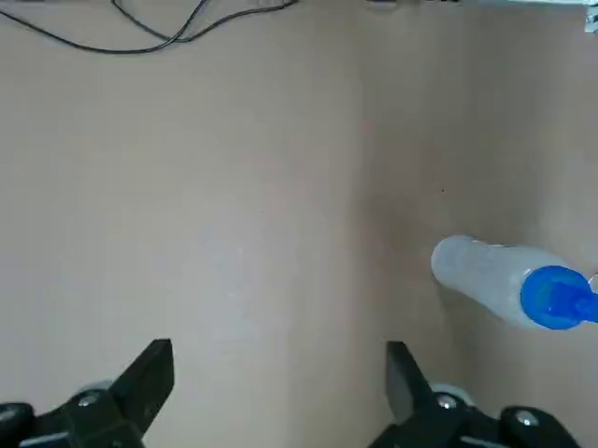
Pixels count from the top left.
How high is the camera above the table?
It's 588 mm up.

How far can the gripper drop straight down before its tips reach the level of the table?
The tips are 436 mm up.

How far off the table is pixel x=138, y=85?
It's 0 mm up.

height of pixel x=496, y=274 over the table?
Its height is 182 mm.

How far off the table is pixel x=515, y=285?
Its height is 213 mm.

